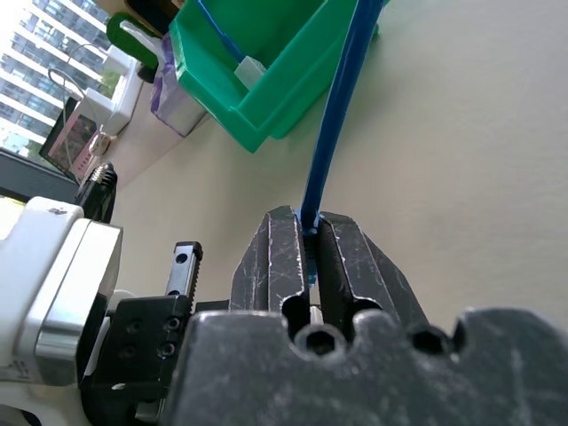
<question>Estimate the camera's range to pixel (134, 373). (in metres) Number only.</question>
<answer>0.121</answer>
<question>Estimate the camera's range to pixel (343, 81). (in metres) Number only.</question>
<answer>0.080</answer>
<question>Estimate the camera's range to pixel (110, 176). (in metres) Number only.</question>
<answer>0.143</answer>
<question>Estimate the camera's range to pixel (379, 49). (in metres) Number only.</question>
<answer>0.217</answer>
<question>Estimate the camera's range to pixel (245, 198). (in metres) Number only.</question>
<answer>0.261</answer>
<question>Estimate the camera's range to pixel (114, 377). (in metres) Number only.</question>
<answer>0.120</answer>
